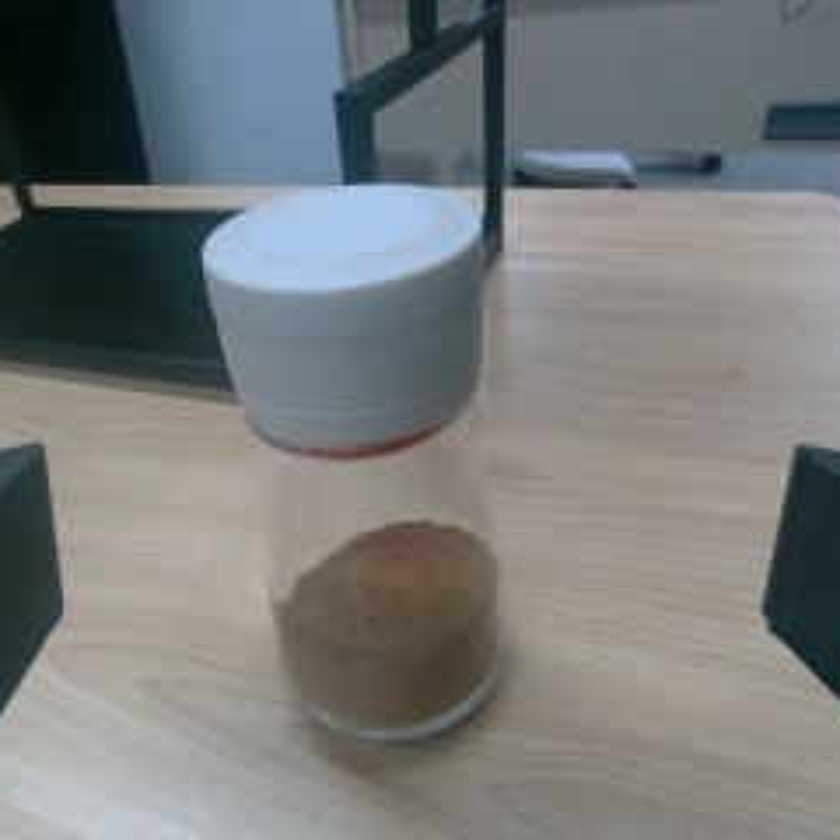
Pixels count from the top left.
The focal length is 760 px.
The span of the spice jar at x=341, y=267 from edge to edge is 48 mm.
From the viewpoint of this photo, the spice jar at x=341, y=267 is 131 mm away.
